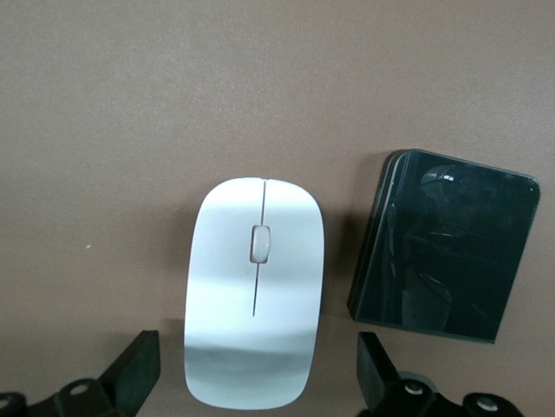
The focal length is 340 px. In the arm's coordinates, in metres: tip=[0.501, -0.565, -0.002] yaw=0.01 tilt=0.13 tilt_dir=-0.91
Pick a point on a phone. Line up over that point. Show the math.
Phone: pixel (447, 247)
Where the gripper would land: (259, 339)
Gap right in the image ≈ 0.088 m
Gap up in the image ≈ 0.045 m
Image right, in the arm's axes = (cos(yaw), sin(yaw)) = (cos(0.01), sin(0.01)) = (1.000, 0.010)
Image up, in the arm's axes = (-sin(yaw), cos(yaw)) = (-0.010, 1.000)
Move = gap right × image right + gap up × image up = 0.088 × (1.000, 0.010) + 0.045 × (-0.010, 1.000) = (0.088, 0.046) m
Goal = tip + move = (0.501, -0.565) + (0.088, 0.046) = (0.589, -0.519) m
Distance to move = √(0.088² + 0.046²) = 0.099 m
Lined up to begin with (within 0.02 m)? 0.099 ≥ 0.02, so no
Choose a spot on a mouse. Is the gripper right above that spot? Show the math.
Mouse: pixel (255, 293)
Where the gripper would land: (259, 339)
Gap right in the image ≈ -0.001 m
Gap up in the image ≈ 0.030 m
Image right, in the arm's axes = (cos(yaw), sin(yaw)) = (cos(0.01), sin(0.01)) = (1.000, 0.010)
Image up, in the arm's axes = (-sin(yaw), cos(yaw)) = (-0.010, 1.000)
Move = gap right × image right + gap up × image up = -0.001 × (1.000, 0.010) + 0.030 × (-0.010, 1.000) = (-0.001, 0.030) m
Goal = tip + move = (0.501, -0.565) + (-0.001, 0.030) = (0.500, -0.535) m
Distance to move = √((-0.001)² + 0.030²) = 0.030 m
Lined up (within 0.02 m)? 0.030 ≥ 0.02, so no
